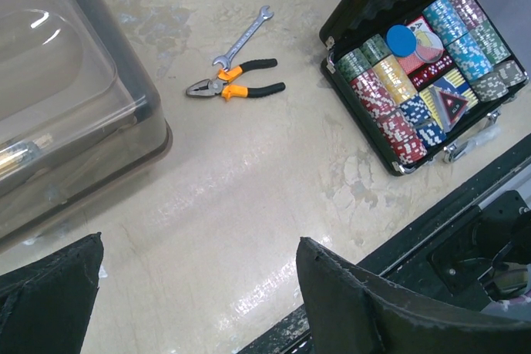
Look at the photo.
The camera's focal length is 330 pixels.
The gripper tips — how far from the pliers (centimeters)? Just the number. 34.4
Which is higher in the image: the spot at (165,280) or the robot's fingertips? the robot's fingertips
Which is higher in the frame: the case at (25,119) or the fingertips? the case at (25,119)
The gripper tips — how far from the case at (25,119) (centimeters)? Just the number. 15.2
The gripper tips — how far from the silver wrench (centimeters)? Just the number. 42.7
